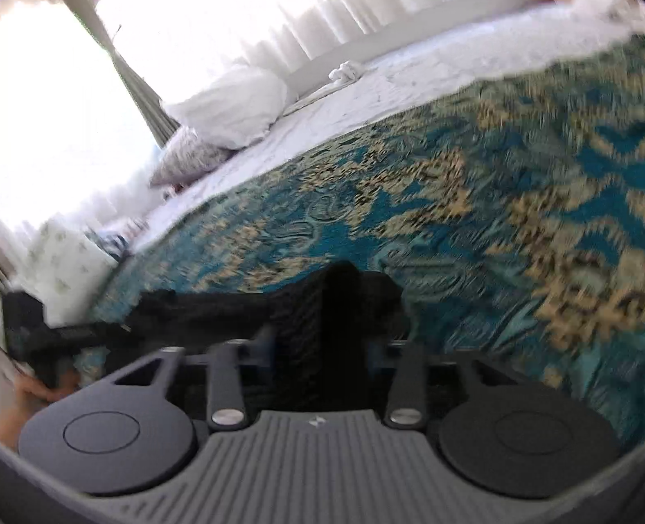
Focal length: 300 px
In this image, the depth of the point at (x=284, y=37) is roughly 124.4 cm.
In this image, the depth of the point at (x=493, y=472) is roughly 3.7 cm.
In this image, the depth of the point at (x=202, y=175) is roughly 109.1 cm.
